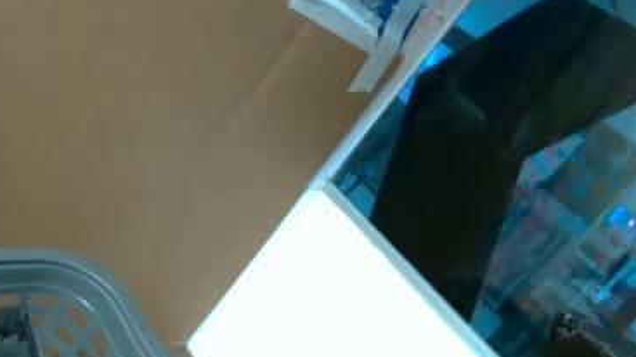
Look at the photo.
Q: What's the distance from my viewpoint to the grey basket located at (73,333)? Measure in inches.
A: 20.6 inches.
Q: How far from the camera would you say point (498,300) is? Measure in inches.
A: 29.4 inches.
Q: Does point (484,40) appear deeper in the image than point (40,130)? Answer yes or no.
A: Yes.
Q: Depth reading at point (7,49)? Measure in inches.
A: 17.9 inches.
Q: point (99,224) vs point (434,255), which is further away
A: Point (434,255).
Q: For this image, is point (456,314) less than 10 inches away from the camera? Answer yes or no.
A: No.
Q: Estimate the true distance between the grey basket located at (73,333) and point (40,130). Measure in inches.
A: 7.7 inches.
